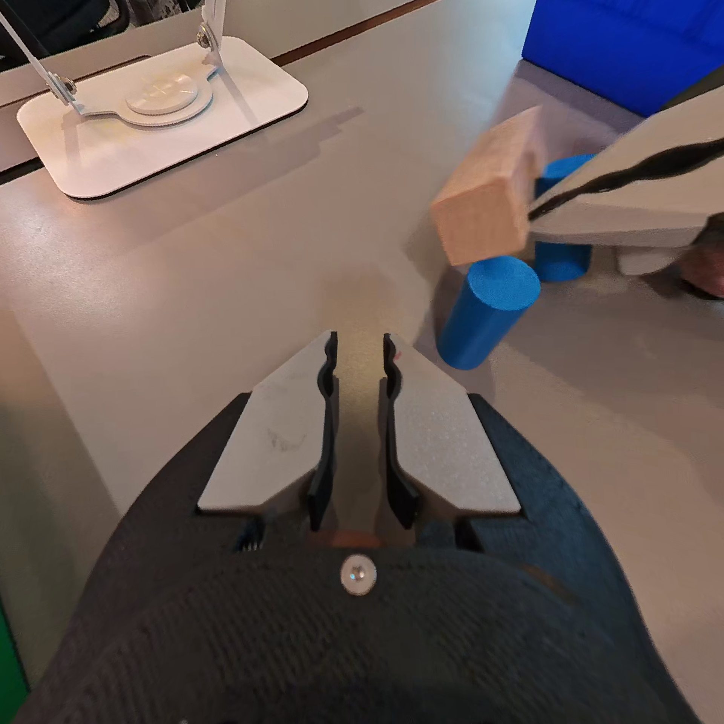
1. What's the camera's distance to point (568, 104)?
Approx. 284 mm
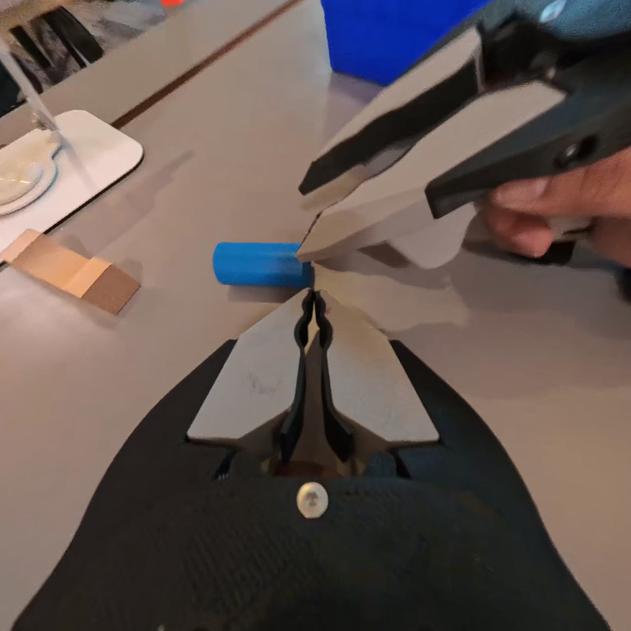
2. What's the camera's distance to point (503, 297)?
Approx. 170 mm
